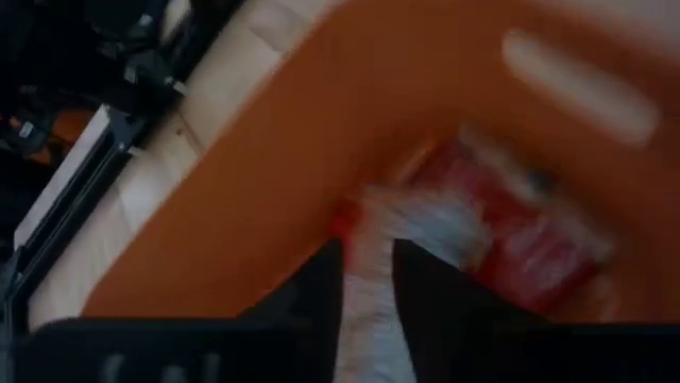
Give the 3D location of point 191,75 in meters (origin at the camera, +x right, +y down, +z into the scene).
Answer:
(-0.198, -0.157, 0.450)

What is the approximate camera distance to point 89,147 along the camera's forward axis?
0.530m

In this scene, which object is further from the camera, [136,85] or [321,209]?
[136,85]

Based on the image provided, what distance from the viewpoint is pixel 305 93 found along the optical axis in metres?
0.174

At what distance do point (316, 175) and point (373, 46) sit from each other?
0.085 metres

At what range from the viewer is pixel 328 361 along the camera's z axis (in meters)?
0.076

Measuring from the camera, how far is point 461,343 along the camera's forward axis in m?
0.060

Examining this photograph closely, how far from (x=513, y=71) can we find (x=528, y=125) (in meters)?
0.033

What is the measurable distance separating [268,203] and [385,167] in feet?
0.267

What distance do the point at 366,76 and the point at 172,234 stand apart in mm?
141

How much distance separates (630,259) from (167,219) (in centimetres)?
23.0

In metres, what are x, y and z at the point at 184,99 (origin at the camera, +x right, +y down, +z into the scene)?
(-0.204, -0.123, 0.443)

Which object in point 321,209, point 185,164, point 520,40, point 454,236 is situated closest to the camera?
point 520,40

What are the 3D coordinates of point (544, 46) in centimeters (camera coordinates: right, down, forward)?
(6.9, -5.0, 11.6)

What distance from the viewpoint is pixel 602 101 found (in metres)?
0.112

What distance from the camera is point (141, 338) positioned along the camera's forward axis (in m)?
0.034

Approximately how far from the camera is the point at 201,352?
3.5 centimetres

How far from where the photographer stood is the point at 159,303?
8.67 inches

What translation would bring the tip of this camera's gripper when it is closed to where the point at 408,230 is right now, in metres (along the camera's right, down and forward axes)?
(0.028, 0.001, 0.086)

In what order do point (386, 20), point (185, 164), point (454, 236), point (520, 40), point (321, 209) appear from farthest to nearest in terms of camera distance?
point (185, 164) → point (321, 209) → point (454, 236) → point (386, 20) → point (520, 40)

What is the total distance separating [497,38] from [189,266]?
8.20 inches

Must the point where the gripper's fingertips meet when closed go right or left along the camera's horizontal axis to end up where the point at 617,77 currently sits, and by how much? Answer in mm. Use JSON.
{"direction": "right", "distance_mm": 71}

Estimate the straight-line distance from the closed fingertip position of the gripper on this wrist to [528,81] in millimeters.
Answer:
95

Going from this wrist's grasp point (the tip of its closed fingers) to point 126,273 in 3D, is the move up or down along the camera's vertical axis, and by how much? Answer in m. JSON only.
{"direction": "down", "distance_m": 0.027}

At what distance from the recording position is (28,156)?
233.5 centimetres

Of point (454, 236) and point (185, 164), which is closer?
point (454, 236)

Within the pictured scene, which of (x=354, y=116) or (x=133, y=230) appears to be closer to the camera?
(x=354, y=116)
